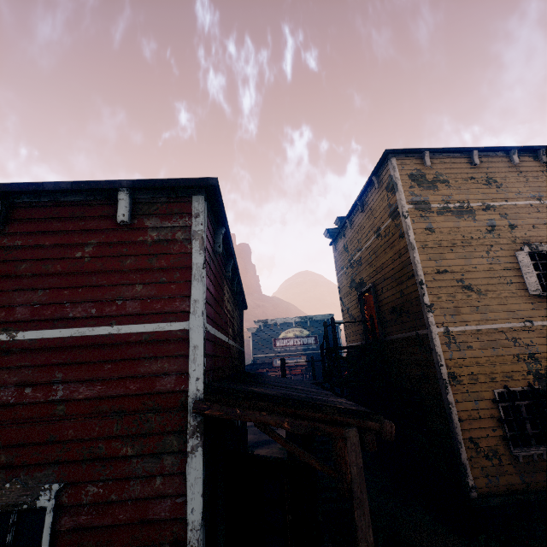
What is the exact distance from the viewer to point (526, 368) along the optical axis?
7.59 metres

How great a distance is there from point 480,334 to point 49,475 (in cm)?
973

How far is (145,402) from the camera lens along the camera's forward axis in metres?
3.36

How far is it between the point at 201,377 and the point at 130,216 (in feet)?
8.35

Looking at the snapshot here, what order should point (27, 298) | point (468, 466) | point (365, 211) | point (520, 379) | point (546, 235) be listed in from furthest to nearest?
point (365, 211), point (546, 235), point (520, 379), point (468, 466), point (27, 298)

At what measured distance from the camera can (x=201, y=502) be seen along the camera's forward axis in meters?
3.05

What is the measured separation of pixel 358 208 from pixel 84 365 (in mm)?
11974

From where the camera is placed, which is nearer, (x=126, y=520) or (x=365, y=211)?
(x=126, y=520)

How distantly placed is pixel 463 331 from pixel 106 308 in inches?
348

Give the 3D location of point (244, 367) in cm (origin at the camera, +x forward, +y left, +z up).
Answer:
(1224, 132, -423)

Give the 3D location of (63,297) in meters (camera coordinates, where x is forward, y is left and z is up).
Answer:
(3.68, 2.82, -0.32)

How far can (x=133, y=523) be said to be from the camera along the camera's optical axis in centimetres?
299

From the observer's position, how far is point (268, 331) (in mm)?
31125

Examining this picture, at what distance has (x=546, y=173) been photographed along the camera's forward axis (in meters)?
9.70

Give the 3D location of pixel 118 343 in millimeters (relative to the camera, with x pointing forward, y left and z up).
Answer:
(3541, 2008, -902)

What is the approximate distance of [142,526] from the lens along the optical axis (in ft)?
9.80

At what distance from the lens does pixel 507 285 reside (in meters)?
8.34

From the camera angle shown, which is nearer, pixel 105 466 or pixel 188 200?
pixel 105 466

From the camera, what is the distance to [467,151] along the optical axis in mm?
9719

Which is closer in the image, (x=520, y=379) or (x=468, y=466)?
(x=468, y=466)

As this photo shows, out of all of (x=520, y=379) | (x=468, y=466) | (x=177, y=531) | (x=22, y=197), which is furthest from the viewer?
(x=520, y=379)

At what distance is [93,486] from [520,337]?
10.3 metres

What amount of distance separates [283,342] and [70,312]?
28.1m
